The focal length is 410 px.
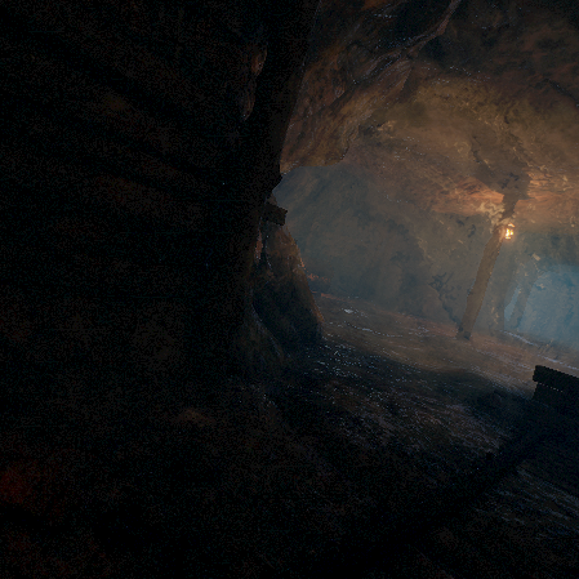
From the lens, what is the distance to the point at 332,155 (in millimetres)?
8618

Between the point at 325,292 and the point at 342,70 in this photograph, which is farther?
the point at 325,292

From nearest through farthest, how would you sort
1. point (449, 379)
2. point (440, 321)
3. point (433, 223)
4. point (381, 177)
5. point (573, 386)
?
point (573, 386), point (449, 379), point (381, 177), point (440, 321), point (433, 223)

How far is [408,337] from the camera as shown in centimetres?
1037

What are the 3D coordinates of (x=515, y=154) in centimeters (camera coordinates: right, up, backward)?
(484, 293, -959)

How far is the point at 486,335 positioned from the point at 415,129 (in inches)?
419

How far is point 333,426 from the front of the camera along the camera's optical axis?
3445 mm

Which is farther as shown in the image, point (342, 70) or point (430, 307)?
point (430, 307)

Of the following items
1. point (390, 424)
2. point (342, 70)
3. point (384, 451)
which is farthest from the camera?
point (342, 70)

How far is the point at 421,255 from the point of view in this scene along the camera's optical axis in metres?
21.0

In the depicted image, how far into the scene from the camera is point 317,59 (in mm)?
5481

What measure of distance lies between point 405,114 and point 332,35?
4.37 metres

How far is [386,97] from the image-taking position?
7.97 metres

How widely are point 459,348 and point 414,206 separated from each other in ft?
29.4

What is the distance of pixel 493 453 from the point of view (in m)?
4.05

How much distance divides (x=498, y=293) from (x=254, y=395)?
2247cm

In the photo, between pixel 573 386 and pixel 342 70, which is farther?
pixel 342 70

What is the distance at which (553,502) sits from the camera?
331 cm

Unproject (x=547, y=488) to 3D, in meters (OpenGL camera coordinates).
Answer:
(2.08, -1.62, -3.61)

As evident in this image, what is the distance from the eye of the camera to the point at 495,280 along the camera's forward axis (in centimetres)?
2312

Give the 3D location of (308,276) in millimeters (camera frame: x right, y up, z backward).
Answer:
(693, 492, -16170)

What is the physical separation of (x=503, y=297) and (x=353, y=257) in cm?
942

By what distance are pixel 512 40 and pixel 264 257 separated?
4.56 meters
